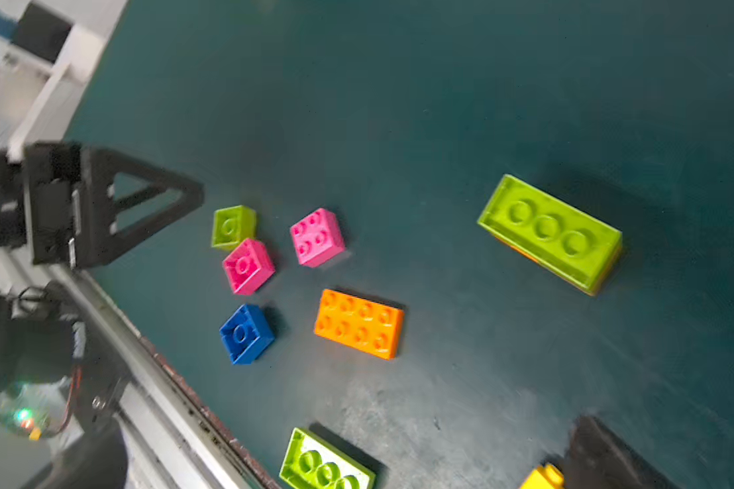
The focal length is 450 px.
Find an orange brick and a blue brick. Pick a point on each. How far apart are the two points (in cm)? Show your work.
Orange brick: at (358, 322), depth ≈ 31.8 cm
Blue brick: at (248, 333), depth ≈ 35.4 cm
Difference in the image plane ≈ 8.7 cm
Depth difference = 35.4 − 31.8 = 3.6 cm
Total distance = √(difference in the image plane² + depth difference²) = √(8.7² + 3.6²) = 9.4 cm
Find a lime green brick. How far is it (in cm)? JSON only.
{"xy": [234, 220], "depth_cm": 40.1}
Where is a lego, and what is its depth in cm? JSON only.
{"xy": [539, 225], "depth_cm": 25.1}
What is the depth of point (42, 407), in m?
0.448
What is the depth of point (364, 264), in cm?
33.9
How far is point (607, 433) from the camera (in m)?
0.084
